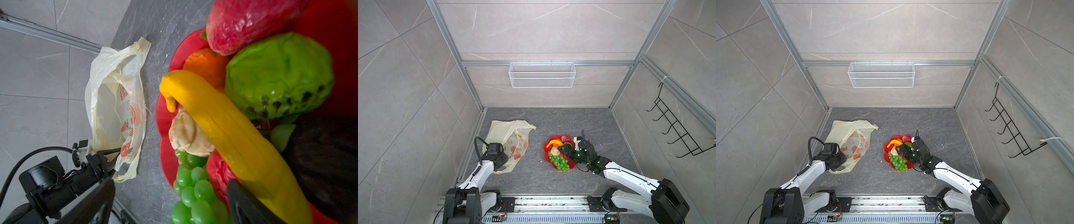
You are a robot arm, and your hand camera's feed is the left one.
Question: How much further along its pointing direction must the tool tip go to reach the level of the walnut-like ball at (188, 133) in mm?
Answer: 52 millimeters

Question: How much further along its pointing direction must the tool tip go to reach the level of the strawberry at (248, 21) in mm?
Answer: 49 millimeters

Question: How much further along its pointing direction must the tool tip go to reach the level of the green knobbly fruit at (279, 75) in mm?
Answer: 25 millimeters

